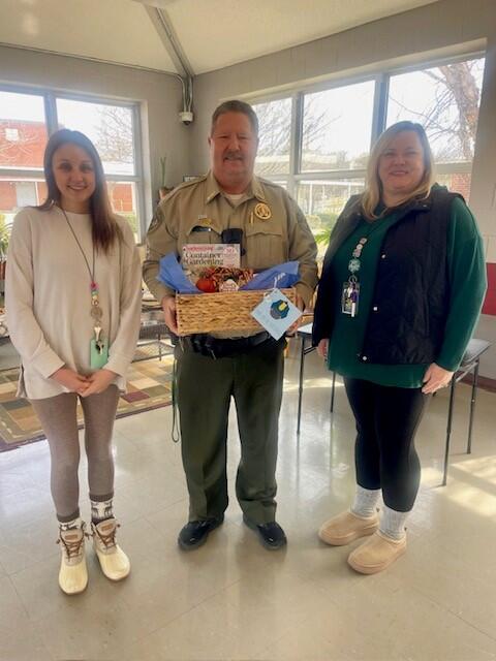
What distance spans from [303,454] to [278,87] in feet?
12.8

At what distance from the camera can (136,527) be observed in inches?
75.0

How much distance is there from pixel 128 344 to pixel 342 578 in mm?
1109

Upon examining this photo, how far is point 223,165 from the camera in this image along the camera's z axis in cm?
152

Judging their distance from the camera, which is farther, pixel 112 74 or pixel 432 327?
pixel 112 74

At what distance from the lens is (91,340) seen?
1479 mm

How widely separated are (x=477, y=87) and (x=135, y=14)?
10.1 feet

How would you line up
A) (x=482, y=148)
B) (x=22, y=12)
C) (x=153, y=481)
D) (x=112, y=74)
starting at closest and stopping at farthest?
(x=153, y=481)
(x=482, y=148)
(x=22, y=12)
(x=112, y=74)

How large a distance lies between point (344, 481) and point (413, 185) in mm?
1439

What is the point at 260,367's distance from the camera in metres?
1.66

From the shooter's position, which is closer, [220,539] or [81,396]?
[81,396]

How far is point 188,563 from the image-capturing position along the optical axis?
1708 millimetres

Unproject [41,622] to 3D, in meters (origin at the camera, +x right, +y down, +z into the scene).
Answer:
(-0.64, 0.91, 1.45)

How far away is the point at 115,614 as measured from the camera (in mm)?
1483

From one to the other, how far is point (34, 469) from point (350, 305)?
1.79m

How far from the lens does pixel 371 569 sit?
65.2 inches

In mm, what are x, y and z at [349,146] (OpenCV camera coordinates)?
(978, -1773, 4473)

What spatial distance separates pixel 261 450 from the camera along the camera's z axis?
1763 millimetres

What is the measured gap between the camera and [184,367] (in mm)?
1659

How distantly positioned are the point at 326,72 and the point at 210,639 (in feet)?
14.7

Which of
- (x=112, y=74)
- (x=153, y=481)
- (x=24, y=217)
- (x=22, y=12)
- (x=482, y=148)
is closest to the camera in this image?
(x=24, y=217)

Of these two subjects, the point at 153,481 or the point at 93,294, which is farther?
the point at 153,481

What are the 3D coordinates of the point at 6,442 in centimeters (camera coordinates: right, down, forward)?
(-135, 63, 261)
